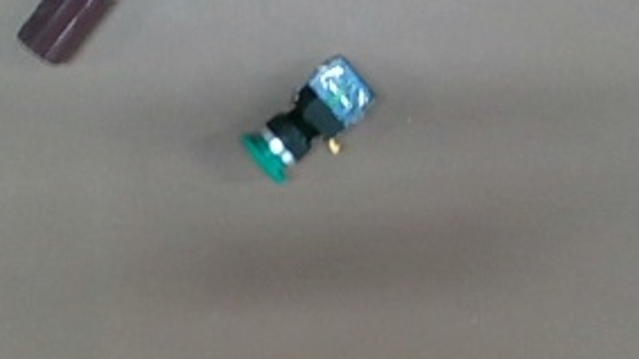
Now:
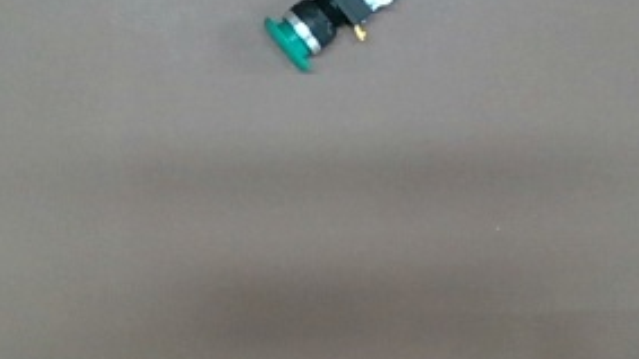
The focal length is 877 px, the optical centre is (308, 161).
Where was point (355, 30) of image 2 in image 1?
[329, 143]
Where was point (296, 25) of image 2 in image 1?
[271, 141]
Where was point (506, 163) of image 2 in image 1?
[480, 260]
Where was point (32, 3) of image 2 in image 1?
[15, 122]
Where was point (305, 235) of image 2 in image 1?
[287, 334]
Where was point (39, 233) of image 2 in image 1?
[30, 339]
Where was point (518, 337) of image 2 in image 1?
out of view
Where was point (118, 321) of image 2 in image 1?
out of view
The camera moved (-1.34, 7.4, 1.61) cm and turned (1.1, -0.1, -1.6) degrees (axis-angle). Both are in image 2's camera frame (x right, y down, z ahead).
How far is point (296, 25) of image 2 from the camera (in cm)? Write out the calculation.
Match in image 1: (271, 141)
Lens distortion: small
Without the rotation = (271, 141) rotated by (-1.1, 0.1, 1.6) degrees = (273, 157)
Disparity in y = 157 - 25 = 132 px
Pixels from centre = 157 - 161 = -4 px
Depth = (focal length * move down - pixels from centre * move ahead) / disparity = (877 * 7.4 - (-4) * 1.61) / 132 = (6489.8 - (-6.44)) / 132 = 6496.24 / 132 = 49.2 cm
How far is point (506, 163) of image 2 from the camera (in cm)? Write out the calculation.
Match in image 1: (480, 260)
Lens distortion: small
Without the rotation = (480, 260) rotated by (-1.1, 0.1, 1.6) degrees = (479, 282)
Disparity in y = 282 - 163 = 119 px
Pixels from centre = 282 - 161 = 121 px
Depth = (focal length * move down - pixels from centre * move ahead) / disparity = (877 * 7.4 - 121 * 1.61) / 119 = (6489.8 - 194.81) / 119 = 6294.99 / 119 = 52.9 cm
